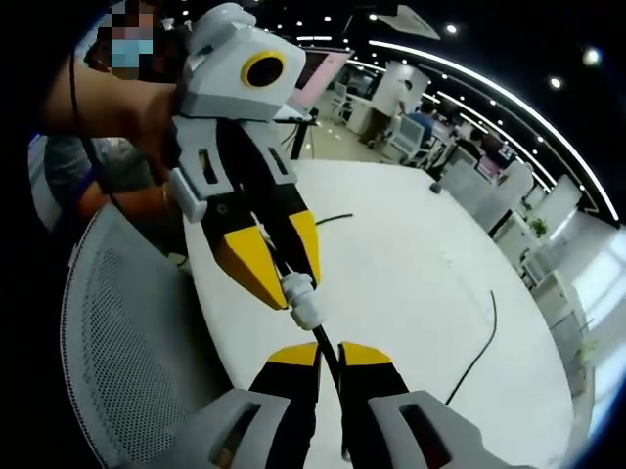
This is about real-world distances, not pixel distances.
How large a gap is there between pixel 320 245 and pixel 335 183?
0.872 ft

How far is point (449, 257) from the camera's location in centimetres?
54.2

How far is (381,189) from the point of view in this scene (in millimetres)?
680

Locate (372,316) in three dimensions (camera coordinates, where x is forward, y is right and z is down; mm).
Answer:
(331, 86, 125)

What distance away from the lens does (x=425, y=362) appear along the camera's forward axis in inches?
11.47

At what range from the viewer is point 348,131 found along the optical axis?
3729mm

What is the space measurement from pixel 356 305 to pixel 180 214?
0.38 metres

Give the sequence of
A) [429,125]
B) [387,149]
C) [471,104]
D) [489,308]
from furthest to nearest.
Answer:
1. [471,104]
2. [387,149]
3. [429,125]
4. [489,308]

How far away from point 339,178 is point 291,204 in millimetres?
533

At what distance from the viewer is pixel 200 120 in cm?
9.4

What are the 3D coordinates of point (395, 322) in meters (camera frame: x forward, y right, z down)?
(0.335, 0.132, 0.144)

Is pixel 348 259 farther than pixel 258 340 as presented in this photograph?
Yes

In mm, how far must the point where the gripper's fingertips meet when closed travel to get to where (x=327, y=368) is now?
167

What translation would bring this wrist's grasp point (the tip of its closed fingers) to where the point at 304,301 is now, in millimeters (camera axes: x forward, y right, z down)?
(-14, -14, -29)

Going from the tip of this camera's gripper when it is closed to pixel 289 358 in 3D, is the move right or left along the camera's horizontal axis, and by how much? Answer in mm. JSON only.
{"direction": "left", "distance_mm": 19}

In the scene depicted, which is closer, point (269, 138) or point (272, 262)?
point (272, 262)

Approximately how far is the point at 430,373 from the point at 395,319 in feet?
0.42

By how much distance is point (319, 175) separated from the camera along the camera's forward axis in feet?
1.96

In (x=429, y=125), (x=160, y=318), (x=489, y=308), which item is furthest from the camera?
(x=429, y=125)

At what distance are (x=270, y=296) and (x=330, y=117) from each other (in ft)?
15.64

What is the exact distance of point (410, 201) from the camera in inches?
27.42

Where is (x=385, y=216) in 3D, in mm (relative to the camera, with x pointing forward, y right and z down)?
(564, 181, -75)

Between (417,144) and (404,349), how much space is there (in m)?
2.83

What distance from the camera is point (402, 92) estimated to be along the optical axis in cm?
256.2

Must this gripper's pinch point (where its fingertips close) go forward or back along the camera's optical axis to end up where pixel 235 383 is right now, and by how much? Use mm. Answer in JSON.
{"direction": "forward", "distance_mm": 72}

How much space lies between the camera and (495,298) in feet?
1.61

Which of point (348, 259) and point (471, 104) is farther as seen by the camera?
point (471, 104)
